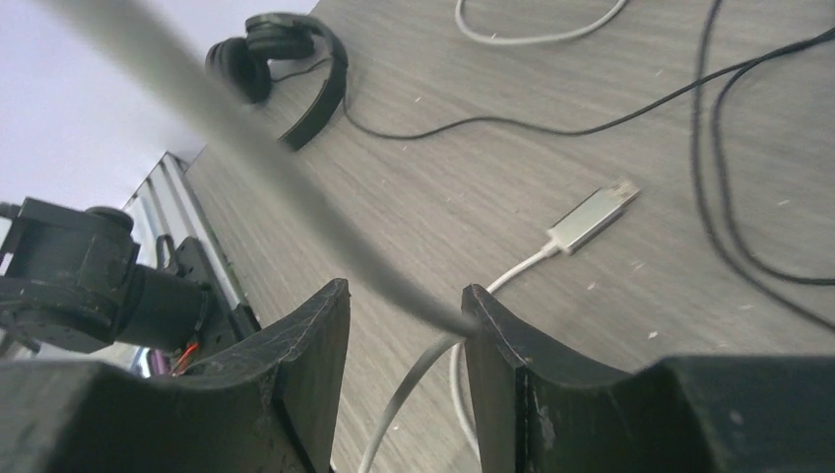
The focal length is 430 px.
(1) To keep a napkin apart from the ear cup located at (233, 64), which side of the photo, right or left, should it be placed on?
[A] right [B] left
Solution: [A] right
(2) To put the ear cup at the image centre by sliding the object itself, should it move left or right?
[A] left [B] right
Solution: [B] right
